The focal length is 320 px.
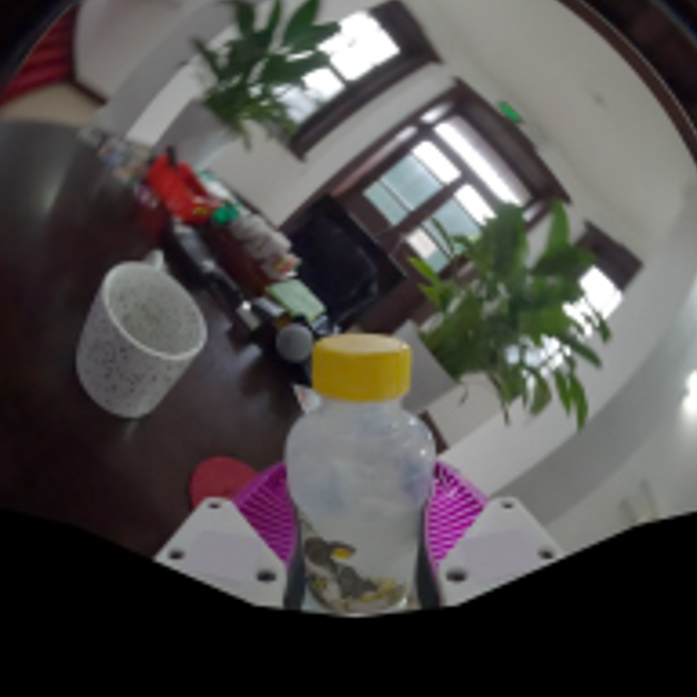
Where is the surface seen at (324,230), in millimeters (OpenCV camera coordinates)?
(-78, -382, 984)

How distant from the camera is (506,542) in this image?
0.073 meters

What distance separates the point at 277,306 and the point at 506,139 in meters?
3.630

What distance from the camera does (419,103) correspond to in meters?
2.614

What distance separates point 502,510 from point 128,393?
8.92 inches

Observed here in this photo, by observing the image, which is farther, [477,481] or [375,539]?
[477,481]

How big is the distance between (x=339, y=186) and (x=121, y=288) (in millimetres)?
3306

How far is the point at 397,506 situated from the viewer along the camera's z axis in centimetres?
10.1

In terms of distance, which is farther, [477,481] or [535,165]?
[535,165]

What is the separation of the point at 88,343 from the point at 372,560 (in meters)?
0.213

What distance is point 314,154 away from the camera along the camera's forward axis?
2.949 m

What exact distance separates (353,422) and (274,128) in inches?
28.89

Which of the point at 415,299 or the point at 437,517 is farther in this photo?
the point at 415,299

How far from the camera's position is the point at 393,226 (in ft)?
11.197

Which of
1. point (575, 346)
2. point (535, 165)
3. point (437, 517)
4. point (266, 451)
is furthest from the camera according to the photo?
point (535, 165)

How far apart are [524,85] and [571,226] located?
66.33 inches

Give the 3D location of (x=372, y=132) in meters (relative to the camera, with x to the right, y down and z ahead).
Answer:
(0.238, -2.279, 2.797)

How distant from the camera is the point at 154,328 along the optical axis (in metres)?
0.240

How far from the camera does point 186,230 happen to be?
41.6 cm

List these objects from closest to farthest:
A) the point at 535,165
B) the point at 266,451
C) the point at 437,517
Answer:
the point at 437,517, the point at 266,451, the point at 535,165

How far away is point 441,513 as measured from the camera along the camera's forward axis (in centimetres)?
9.7

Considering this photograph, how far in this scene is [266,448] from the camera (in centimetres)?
31.4

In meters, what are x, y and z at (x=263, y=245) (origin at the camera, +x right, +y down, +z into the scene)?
(-0.151, -0.180, 0.524)
